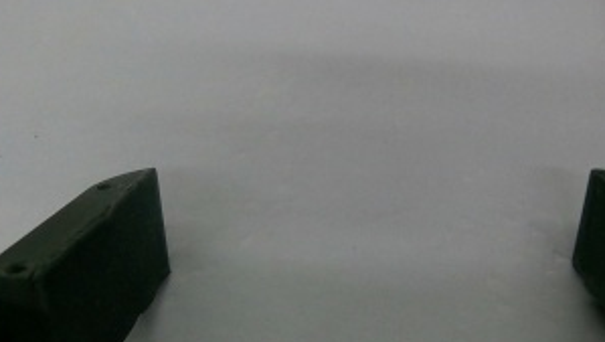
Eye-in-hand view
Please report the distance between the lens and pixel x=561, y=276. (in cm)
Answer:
About 10.4 centimetres
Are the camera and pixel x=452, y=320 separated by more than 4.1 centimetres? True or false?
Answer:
True
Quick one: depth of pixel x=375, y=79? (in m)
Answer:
About 0.129 metres
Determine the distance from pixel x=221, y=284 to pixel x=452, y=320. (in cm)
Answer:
About 5.4 centimetres
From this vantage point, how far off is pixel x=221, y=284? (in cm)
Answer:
About 10.5 centimetres
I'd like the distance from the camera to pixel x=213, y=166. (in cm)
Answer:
About 11.8 centimetres
